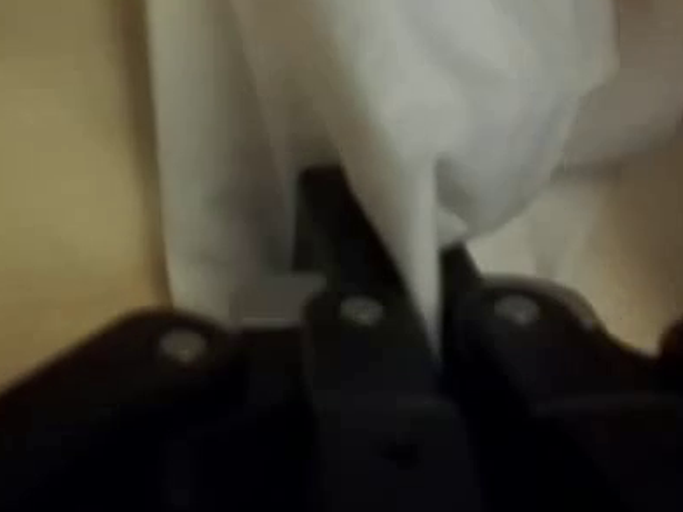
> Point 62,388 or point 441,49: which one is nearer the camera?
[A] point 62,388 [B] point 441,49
A
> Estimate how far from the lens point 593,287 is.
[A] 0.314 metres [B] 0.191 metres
B
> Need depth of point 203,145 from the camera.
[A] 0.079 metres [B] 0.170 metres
B
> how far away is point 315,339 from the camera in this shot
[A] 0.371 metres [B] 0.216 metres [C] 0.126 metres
C
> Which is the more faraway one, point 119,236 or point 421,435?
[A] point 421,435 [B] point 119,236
B
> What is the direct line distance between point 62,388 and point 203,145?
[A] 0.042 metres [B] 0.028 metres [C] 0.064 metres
C
